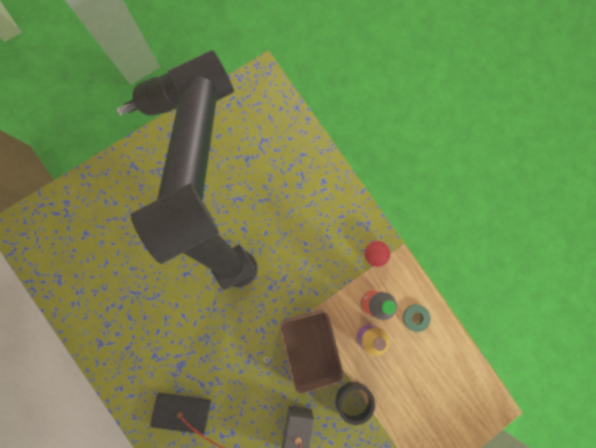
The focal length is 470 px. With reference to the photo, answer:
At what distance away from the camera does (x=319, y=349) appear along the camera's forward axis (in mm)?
1214

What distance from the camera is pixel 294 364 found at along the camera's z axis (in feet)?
3.961

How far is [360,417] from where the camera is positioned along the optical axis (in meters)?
1.178

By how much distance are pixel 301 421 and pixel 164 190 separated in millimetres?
737

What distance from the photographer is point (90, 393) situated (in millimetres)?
1162

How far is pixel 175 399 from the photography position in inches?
45.93

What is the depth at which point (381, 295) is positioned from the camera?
1.094 m

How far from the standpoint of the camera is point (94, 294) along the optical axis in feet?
3.977

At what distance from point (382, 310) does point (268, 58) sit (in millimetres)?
747

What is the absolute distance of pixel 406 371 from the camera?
1.219 meters

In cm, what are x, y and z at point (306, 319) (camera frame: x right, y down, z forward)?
(2.4, 24.8, 122.1)

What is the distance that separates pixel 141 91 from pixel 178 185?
344 mm

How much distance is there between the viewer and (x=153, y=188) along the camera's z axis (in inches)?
49.10

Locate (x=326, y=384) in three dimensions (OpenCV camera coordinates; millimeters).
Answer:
(70, 387, 1133)

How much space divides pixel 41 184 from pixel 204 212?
61.45 inches

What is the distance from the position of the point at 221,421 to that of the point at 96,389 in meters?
0.311

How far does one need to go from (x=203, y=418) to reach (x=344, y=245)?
549 mm

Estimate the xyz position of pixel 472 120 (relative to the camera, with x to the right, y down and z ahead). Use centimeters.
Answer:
(82.2, -48.4, 215.1)
